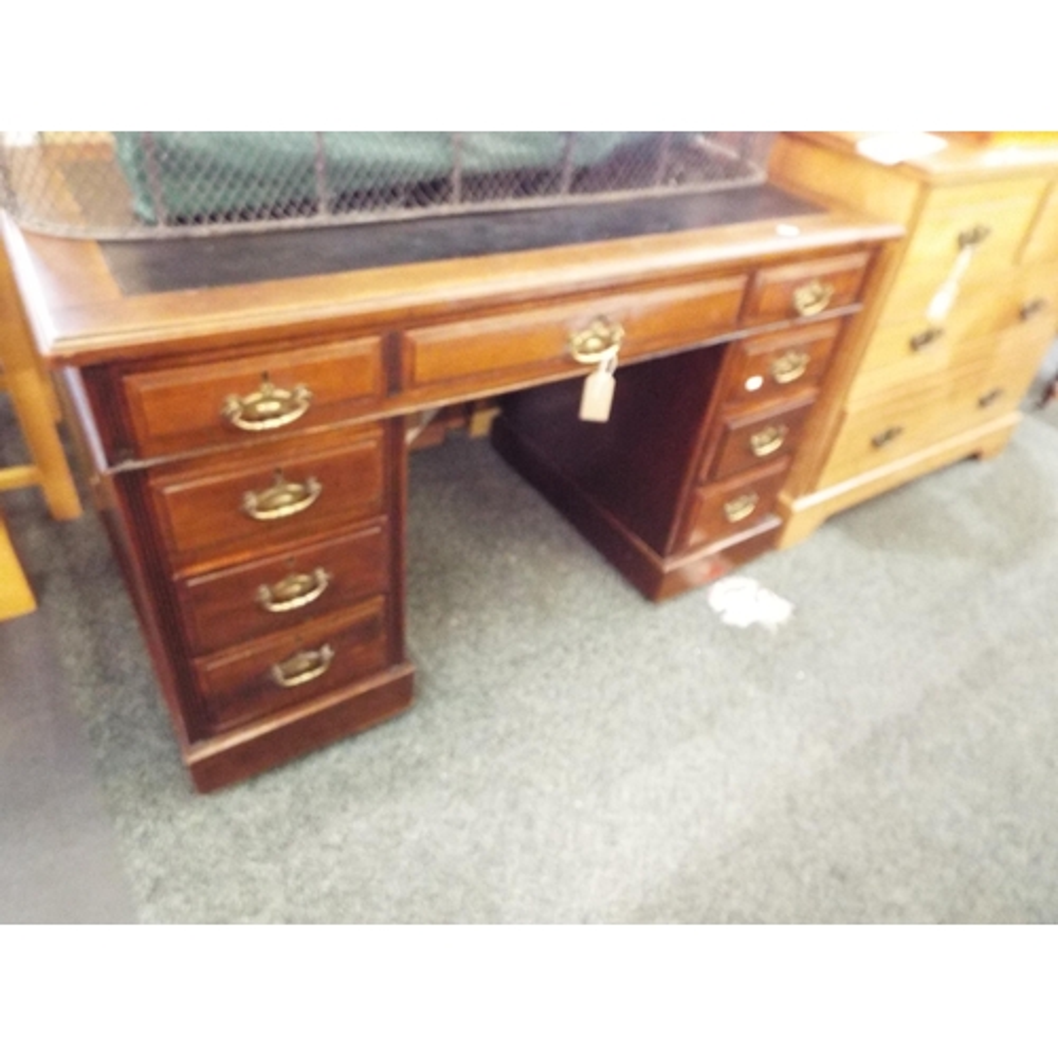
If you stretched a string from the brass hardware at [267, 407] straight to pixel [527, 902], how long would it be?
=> It comes to 0.7 meters.
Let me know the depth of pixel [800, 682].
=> That's 1.6 meters.
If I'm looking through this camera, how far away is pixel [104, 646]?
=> Close to 1.6 meters.
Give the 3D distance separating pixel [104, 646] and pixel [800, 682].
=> Approximately 1.0 meters.
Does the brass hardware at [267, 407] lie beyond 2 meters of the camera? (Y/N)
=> N
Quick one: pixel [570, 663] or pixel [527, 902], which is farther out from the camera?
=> It's pixel [570, 663].
